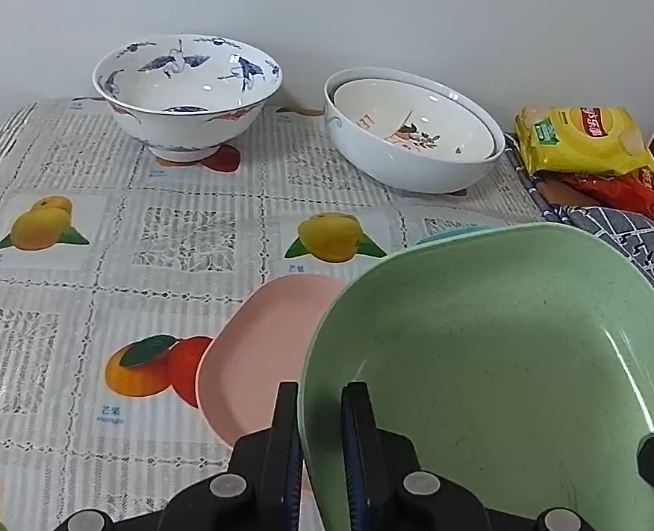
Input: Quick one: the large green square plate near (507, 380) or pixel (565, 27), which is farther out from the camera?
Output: Pixel (565, 27).
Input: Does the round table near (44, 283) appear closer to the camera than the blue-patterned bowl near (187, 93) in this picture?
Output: Yes.
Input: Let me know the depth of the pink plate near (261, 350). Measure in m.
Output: Roughly 0.289 m.
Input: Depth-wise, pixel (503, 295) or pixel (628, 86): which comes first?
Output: Pixel (503, 295).
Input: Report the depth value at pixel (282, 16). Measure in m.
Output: Roughly 0.462 m.
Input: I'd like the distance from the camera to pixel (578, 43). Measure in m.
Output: Roughly 0.519 m.
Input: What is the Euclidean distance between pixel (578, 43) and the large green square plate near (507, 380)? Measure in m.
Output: Roughly 0.591 m.
